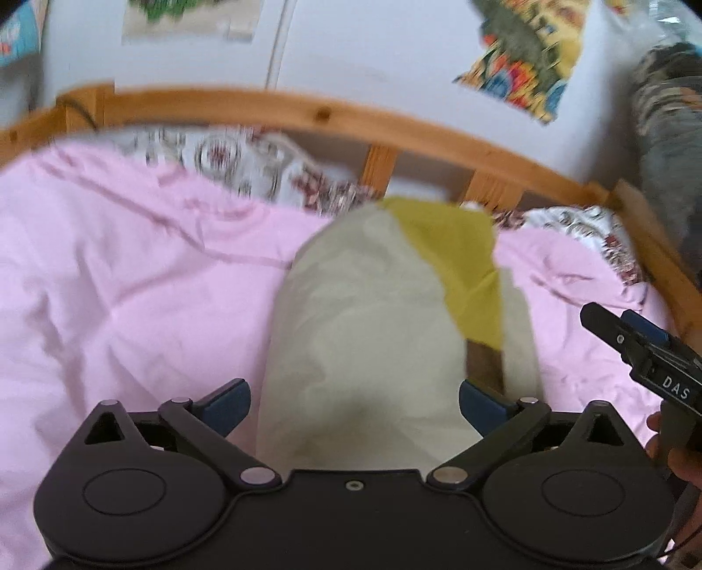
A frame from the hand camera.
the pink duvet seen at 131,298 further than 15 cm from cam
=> Yep.
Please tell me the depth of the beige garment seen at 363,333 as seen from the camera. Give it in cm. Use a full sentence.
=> The z-distance from the camera to the beige garment seen at 363,333 is 23.9 cm.
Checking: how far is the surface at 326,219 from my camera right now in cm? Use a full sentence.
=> The picture puts the surface at 326,219 at a depth of 44.7 cm.
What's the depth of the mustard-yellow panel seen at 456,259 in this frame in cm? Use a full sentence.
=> Seen from the camera, the mustard-yellow panel seen at 456,259 lies at a depth of 30.5 cm.
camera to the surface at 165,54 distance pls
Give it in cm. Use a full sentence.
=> From the lens, the surface at 165,54 is about 36.2 cm away.
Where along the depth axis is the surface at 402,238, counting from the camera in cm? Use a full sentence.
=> Along the camera's viewing axis, the surface at 402,238 is 29.3 cm out.
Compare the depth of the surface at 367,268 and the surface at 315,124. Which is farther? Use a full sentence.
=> Of the surface at 367,268 and the surface at 315,124, the one farther from the camera is the surface at 315,124.
